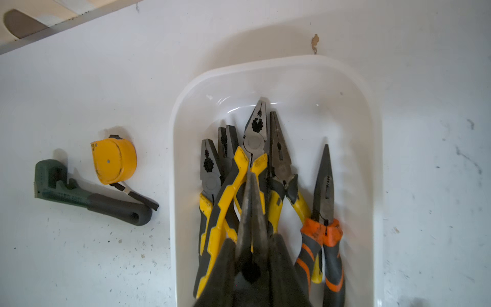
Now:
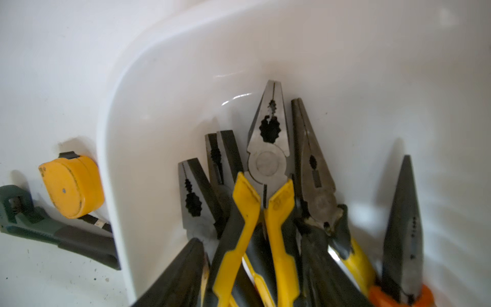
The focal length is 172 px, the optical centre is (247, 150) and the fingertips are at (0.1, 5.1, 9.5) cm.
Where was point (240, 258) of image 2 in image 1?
[234, 192]
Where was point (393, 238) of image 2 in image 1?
[316, 187]
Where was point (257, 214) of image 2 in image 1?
[246, 167]
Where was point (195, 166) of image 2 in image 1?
[211, 143]
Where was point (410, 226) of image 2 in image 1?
[325, 180]
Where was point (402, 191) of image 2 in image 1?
[321, 162]
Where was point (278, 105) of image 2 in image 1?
[263, 113]
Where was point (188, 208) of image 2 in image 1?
[205, 167]
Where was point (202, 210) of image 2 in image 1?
[213, 168]
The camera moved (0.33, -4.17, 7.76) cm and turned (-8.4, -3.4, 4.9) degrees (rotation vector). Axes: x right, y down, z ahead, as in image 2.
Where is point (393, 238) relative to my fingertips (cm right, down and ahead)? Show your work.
Same point in image 1: (316, 187)
Lens distortion: small
With the camera's turn undone = (316, 187) rotated by (8.4, 3.4, -4.9) degrees = (329, 155)
Parallax in y = 155 − 238 = -83 px
Pixels from centre = 155 − 150 = 5 px
Depth = (focal length × move down − pixels from centre × move ahead) / parallax = (172 × (-4.17) − 5 × 7.76) / (-83) = (-717.24 − 38.8) / (-83) = -756.04 / (-83) = 9.1 cm
Right of the camera ≈ 7.7 cm
Down from the camera ≈ 4.3 cm
From the fingertips = (right, down, depth) − fingertips = (7.7, 4.3, 9.1) − (0.1, 5.1, 9.5) = (7.6, -0.8, -0.4) cm
Between the fingers? no
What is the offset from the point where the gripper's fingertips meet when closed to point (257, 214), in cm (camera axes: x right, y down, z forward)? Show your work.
Same point in image 1: (246, 167)
Lens distortion: small
With the camera's turn undone = (246, 167) rotated by (8.4, 3.4, -4.9) degrees = (257, 141)
Parallax in y = 141 − 214 = -73 px
Pixels from centre = 141 − 150 = -9 px
Depth = (focal length × move down − pixels from centre × move ahead) / parallax = (172 × (-4.17) − (-9) × 7.76) / (-73) = (-717.24 − (-69.84)) / (-73) = -647.4 / (-73) = 8.9 cm
Right of the camera ≈ 0.5 cm
Down from the camera ≈ 3.0 cm
From the fingertips = (right, down, depth) − fingertips = (0.5, 3.0, 8.9) − (0.1, 5.1, 9.5) = (0.4, -2.1, -0.6) cm
Between the fingers? no
